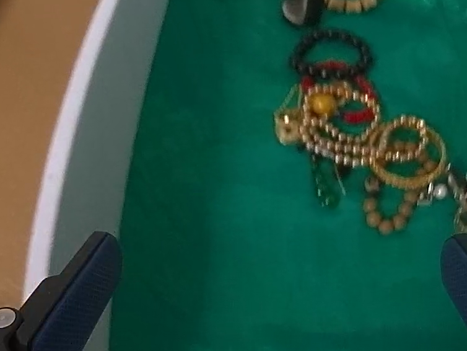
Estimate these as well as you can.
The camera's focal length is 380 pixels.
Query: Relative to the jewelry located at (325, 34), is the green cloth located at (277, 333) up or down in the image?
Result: down
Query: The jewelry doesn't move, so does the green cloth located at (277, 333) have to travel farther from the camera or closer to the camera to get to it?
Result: farther
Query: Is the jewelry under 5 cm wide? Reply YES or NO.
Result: NO
